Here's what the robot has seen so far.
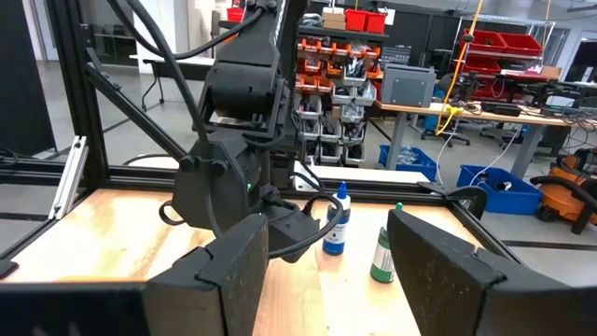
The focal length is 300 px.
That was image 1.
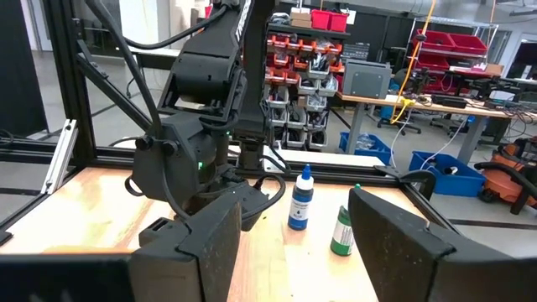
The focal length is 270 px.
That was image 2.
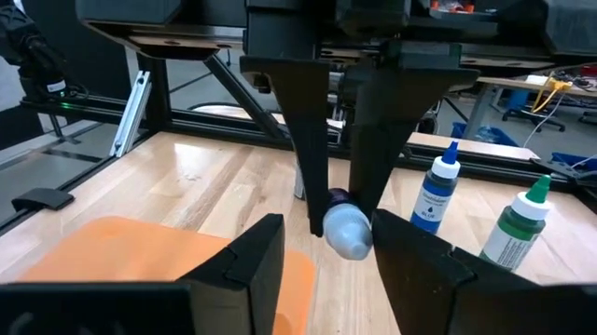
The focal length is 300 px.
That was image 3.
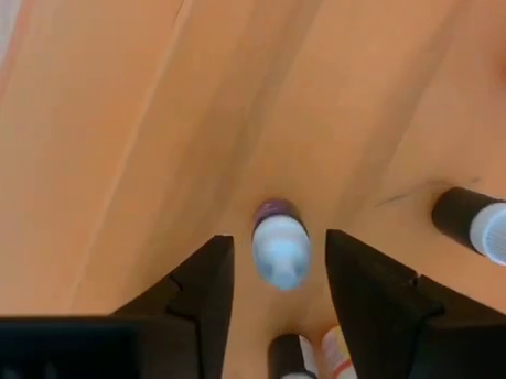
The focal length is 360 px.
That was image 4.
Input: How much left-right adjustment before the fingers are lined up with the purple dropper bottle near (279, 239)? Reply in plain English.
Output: The side-to-side move that centers the gripper on the purple dropper bottle near (279, 239) is 0.2 centimetres to the left.
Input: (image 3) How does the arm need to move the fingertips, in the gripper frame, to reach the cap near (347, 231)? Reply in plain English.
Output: Expressed in the hand's own frame, the displacement to the cap near (347, 231) is 0.6 centimetres to the right, 0.3 centimetres down and 0.3 centimetres back.
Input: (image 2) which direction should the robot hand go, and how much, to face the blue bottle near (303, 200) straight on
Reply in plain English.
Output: The horizontal and vertical correction to target the blue bottle near (303, 200) is 4.2 centimetres to the right and 17.1 centimetres down.
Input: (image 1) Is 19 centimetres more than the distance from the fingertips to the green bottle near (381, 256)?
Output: Nope
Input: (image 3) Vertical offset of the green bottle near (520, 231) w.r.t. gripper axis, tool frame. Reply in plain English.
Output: According to the wrist camera, the green bottle near (520, 231) sits relative to the claw's center line at 9.7 centimetres down.
